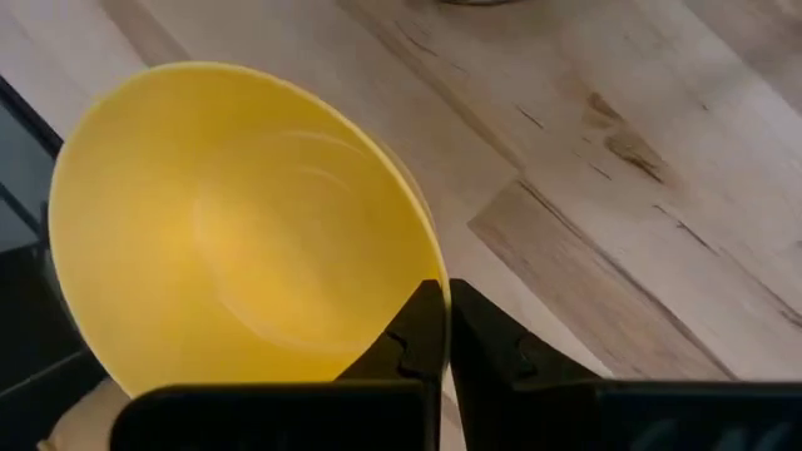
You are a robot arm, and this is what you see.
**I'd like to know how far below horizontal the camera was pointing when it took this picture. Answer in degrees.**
~63°

